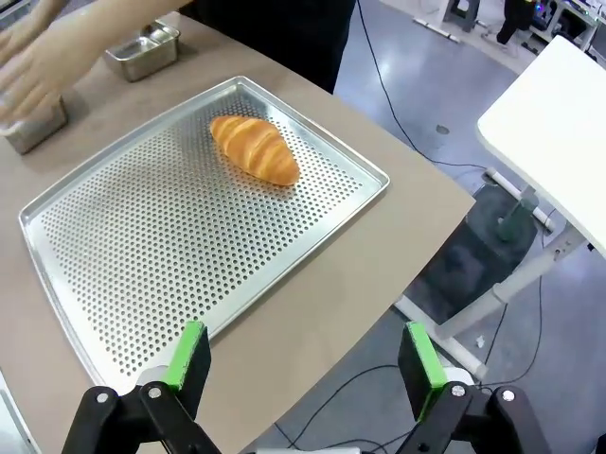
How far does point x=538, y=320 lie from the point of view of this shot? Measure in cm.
Point x=538, y=320 appears at a camera distance of 127.3 centimetres.
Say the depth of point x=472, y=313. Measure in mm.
From where the picture was taken, point x=472, y=313 is about 955 millimetres away.
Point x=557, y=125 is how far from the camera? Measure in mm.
Point x=557, y=125 has a depth from the camera of 572 millimetres.
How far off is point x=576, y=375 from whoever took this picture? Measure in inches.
Point x=576, y=375 is at a depth of 44.4 inches.
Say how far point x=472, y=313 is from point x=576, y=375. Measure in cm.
The distance from point x=472, y=313 to point x=576, y=375 is 87.5 centimetres.
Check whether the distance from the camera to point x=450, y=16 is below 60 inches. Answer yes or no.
no
